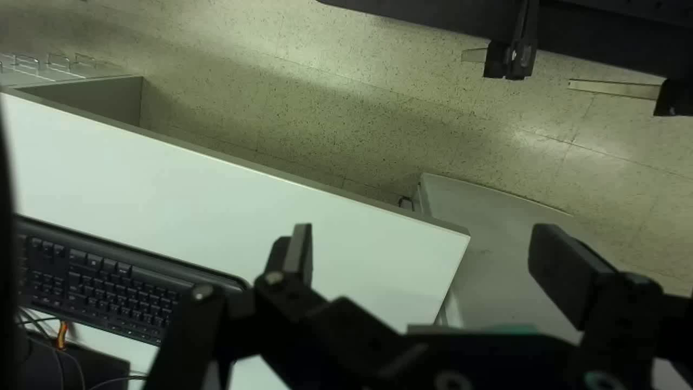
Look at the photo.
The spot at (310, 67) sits 128.9cm from the camera.
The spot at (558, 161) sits 127.2cm from the camera.
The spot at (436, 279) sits 60.3cm from the camera.
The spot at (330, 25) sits 124.1cm from the camera.
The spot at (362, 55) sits 125.3cm from the camera.
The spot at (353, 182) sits 138.5cm from the camera.
